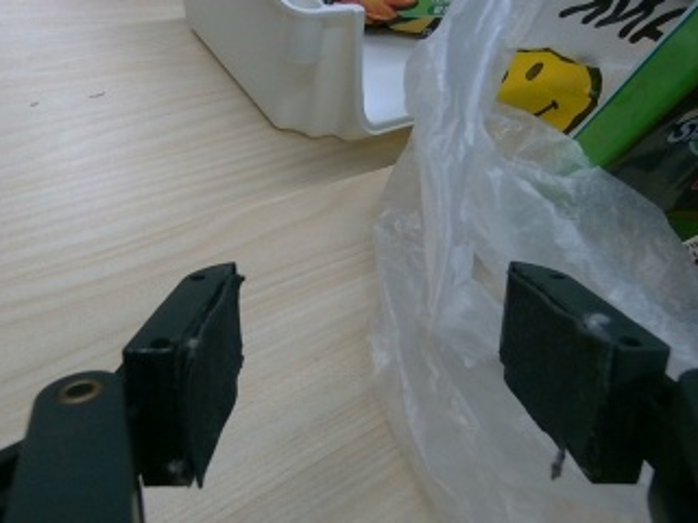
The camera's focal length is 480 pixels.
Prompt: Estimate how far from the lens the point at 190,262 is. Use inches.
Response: approx. 8.2 inches

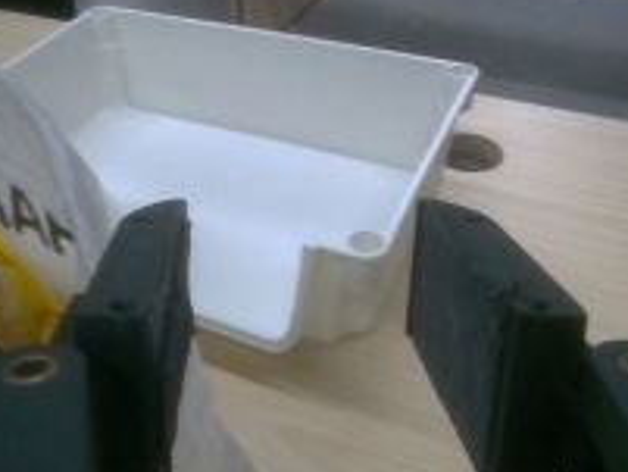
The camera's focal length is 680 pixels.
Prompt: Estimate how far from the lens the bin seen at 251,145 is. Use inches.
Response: approx. 19.8 inches

